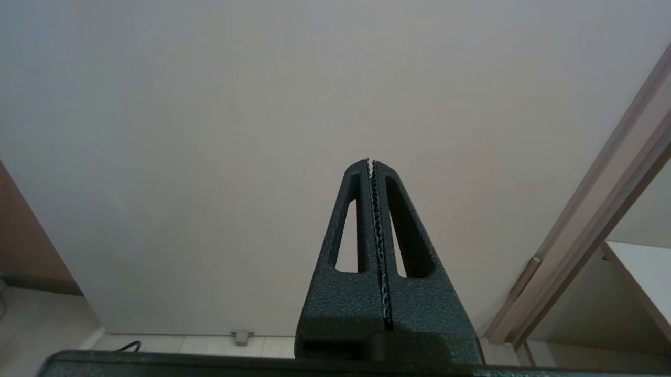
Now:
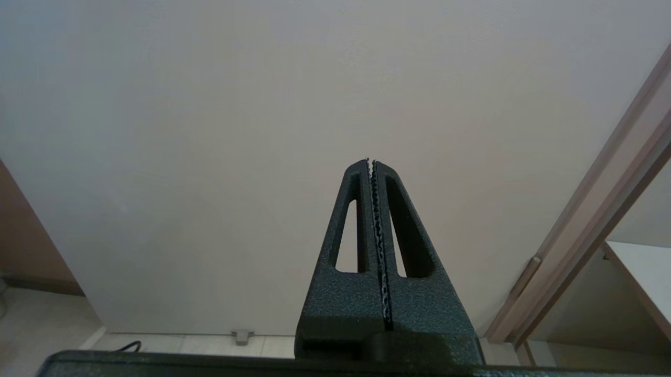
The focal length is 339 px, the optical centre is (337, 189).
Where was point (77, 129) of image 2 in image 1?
[76, 129]
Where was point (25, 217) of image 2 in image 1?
[24, 217]
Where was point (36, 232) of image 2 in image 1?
[36, 232]
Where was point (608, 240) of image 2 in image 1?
[608, 240]
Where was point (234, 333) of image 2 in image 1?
[233, 333]
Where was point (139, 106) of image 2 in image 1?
[137, 106]
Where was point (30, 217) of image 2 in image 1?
[29, 217]
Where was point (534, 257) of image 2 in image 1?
[534, 257]
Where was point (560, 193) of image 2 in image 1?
[559, 193]
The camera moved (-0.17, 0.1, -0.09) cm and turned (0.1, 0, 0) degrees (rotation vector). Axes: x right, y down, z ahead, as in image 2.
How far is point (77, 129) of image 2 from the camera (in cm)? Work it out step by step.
In image 1: (76, 129)
Lens distortion: small
With the camera's turn undone = (76, 129) rotated by (-0.1, 0, 0) degrees = (76, 130)
Disparity in x = 76 - 77 = -1 px, too small to triangulate
Depth ≈ 51.5 cm
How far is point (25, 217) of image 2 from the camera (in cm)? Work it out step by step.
In image 1: (24, 217)
Lens distortion: small
With the camera's turn undone = (24, 217) rotated by (-0.1, 0, 0) degrees = (24, 218)
Disparity in x = 24 - 25 = -1 px, too small to triangulate
Depth ≈ 74.9 cm
